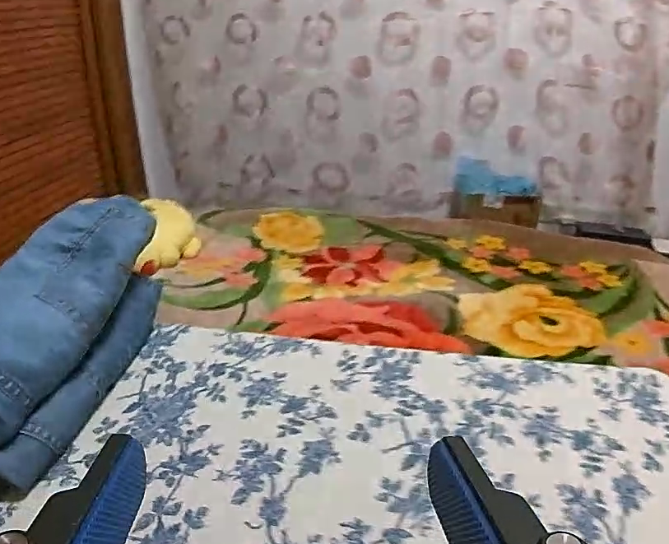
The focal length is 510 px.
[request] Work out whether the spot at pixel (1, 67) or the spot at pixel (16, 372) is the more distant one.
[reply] the spot at pixel (1, 67)
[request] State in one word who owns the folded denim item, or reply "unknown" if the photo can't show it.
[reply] Unknown
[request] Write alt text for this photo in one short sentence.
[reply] Folded denim and a yellow plush toy lie on floral bedding in front of a patterned curtain.
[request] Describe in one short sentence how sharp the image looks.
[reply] The image is somewhat soft, with fine details a little blurred.
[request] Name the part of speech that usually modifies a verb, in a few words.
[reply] An adverb
